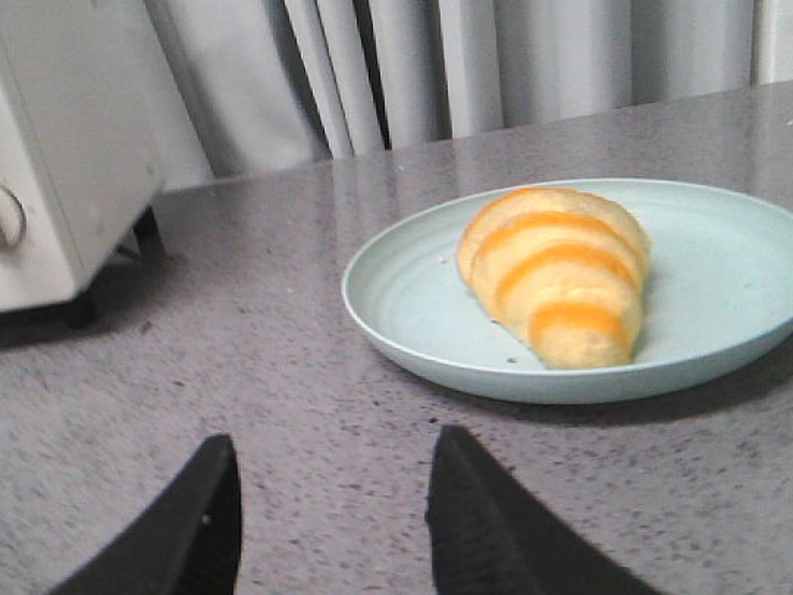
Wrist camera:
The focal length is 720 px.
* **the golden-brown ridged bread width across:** 8.5 cm
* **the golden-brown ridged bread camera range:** 28.9 cm
